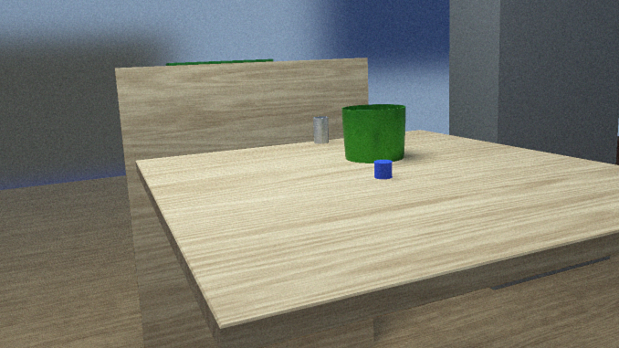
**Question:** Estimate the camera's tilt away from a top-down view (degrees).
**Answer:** 77

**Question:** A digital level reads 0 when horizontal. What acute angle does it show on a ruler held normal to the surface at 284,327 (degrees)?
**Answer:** 0

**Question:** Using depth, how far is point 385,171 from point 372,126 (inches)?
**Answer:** 6

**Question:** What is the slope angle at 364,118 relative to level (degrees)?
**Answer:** 88

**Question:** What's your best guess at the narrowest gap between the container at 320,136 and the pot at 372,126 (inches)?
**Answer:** 7

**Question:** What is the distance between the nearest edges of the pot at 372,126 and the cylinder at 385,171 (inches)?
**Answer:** 4

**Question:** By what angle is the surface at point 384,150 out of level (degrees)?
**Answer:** 87

